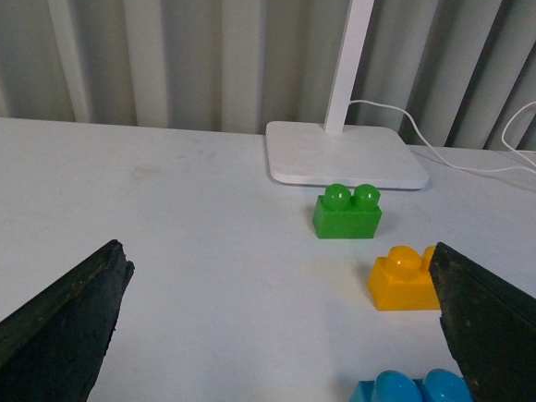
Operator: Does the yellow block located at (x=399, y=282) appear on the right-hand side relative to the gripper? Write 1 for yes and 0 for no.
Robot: 1
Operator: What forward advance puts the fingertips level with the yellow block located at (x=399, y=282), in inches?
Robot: Something like 5.8 inches.
